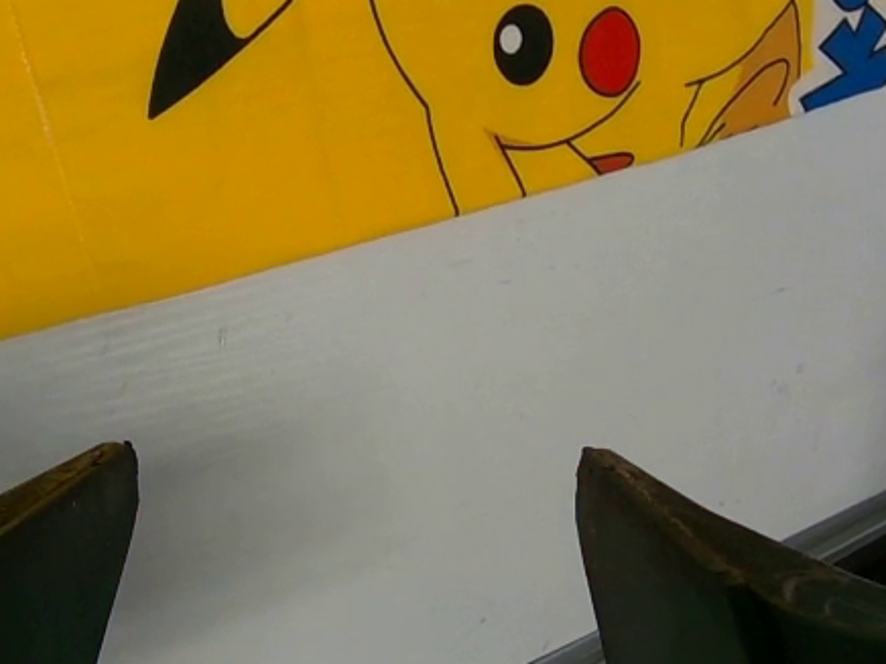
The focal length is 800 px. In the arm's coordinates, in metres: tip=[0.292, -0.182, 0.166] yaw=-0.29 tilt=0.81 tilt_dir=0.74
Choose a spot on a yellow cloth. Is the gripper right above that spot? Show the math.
Yellow cloth: pixel (159, 92)
Going straight down, the gripper lands at: (161, 341)
Offset right in the image ≈ 0.002 m
Offset up in the image ≈ 0.083 m
Image right, in the arm's axes = (cos(yaw), sin(yaw)) = (cos(-0.29), sin(-0.29)) = (0.958, -0.286)
Image up, in the arm's axes = (-sin(yaw), cos(yaw)) = (0.286, 0.958)
Move = offset right × image right + offset up × image up = 0.002 × (0.958, -0.286) + 0.083 × (0.286, 0.958) = (0.026, 0.079) m
Target = tip + move = (0.292, -0.182) + (0.026, 0.079) = (0.318, -0.103) m
Length of the move = √(0.026² + 0.079²) = 0.083 m
Lined up (within 0.02 m)? 0.083 ≥ 0.02, so no
